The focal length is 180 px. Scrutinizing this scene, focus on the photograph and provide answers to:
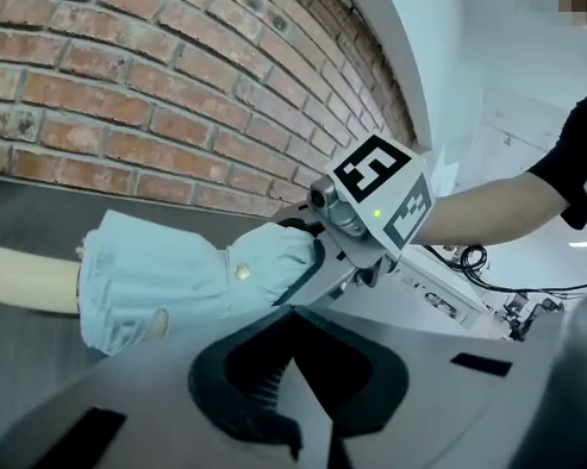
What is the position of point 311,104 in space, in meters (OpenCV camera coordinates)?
(0.047, -0.344, 0.406)

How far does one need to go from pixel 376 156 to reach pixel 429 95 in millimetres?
851

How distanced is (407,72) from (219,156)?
0.717 m

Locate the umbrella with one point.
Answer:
(174, 276)

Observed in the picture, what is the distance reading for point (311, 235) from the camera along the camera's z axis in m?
0.176

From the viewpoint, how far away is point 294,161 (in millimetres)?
474

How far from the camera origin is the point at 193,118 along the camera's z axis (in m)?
0.267

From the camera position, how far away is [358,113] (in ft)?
1.753

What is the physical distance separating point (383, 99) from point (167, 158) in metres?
0.795

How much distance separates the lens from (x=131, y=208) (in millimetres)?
240

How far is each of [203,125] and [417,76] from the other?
738 millimetres

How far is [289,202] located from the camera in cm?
54.3

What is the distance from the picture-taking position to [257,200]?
0.463 m

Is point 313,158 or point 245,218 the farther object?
point 313,158

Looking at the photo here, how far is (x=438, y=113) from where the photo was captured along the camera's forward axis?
0.723m

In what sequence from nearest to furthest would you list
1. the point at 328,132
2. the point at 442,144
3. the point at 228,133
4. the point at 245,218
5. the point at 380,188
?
the point at 380,188, the point at 228,133, the point at 245,218, the point at 328,132, the point at 442,144

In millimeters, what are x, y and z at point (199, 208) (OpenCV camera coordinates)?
(-208, -55, 369)

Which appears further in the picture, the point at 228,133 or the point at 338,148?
the point at 338,148
